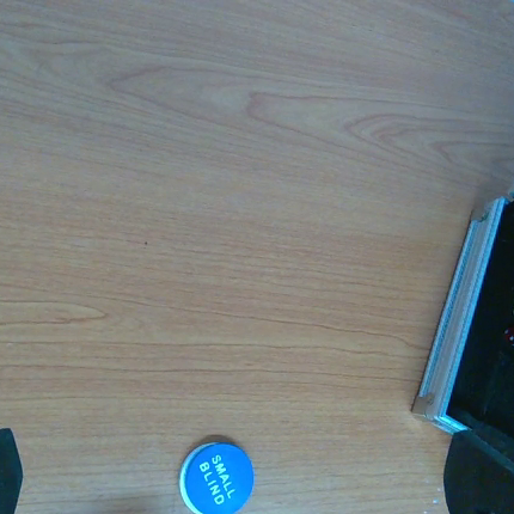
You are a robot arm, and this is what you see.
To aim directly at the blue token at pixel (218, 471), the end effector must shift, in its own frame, down.
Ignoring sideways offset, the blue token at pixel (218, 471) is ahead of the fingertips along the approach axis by 156mm.
